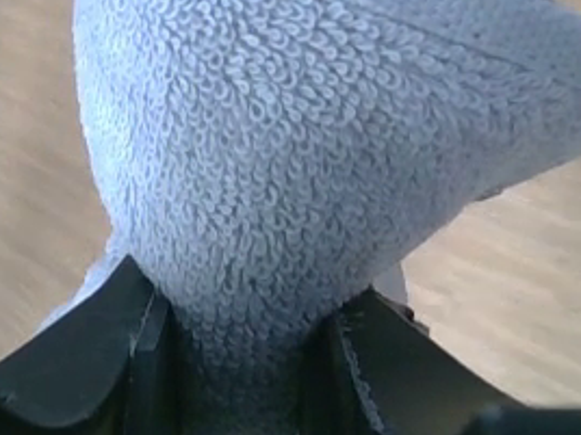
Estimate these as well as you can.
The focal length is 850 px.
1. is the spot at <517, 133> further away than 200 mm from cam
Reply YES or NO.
NO
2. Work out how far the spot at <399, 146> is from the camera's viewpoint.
Roughly 93 mm.
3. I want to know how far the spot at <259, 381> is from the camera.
112 mm or so.
